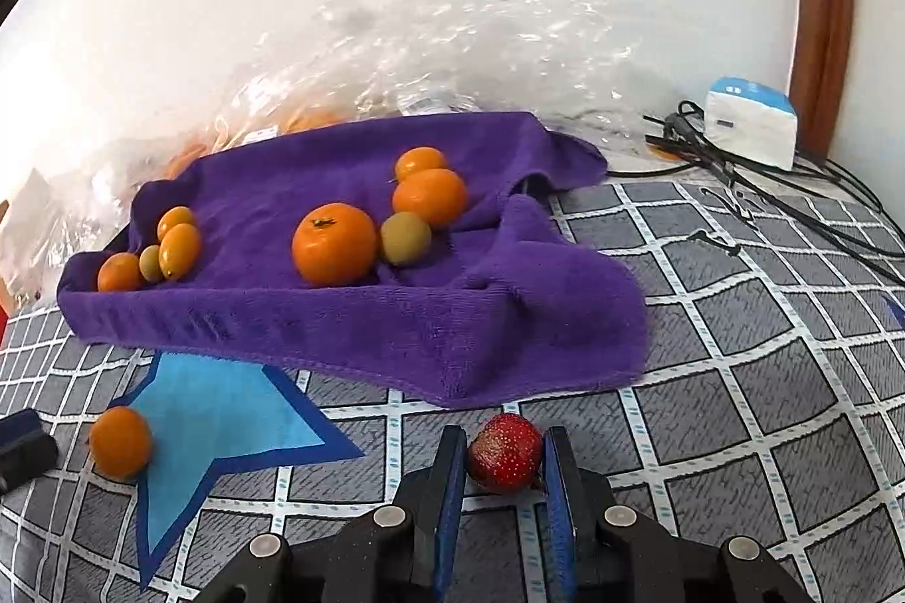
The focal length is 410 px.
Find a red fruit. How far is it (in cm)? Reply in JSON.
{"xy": [505, 450], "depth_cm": 11.1}
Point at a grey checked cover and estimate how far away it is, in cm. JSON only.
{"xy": [779, 414], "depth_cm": 12.7}
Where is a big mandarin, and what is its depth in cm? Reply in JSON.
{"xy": [335, 240], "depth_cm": 16.8}
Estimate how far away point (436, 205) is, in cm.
20.1
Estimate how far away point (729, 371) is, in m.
0.14
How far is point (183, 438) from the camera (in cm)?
13.7
